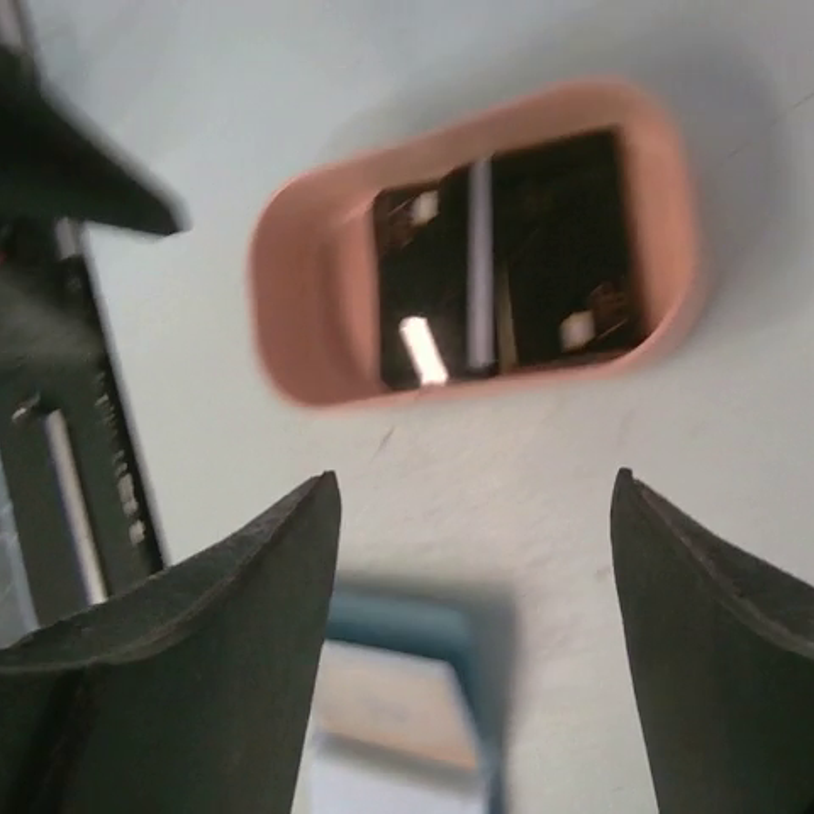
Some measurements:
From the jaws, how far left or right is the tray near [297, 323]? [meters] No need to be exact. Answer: That's 0.08 meters left.
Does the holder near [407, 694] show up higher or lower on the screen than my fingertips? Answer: The holder near [407, 694] is lower in the camera image.
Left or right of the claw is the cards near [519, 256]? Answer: The answer is right.
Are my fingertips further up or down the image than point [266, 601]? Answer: In the image, the fingertips appear further up.
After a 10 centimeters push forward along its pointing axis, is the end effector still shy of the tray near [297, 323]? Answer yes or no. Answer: yes
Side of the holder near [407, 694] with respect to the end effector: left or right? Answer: Looks like left.
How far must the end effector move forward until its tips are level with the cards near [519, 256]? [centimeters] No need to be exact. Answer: About 15 centimeters along the axis.
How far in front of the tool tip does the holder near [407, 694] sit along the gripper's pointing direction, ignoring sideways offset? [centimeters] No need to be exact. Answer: I'd say 2 centimeters.
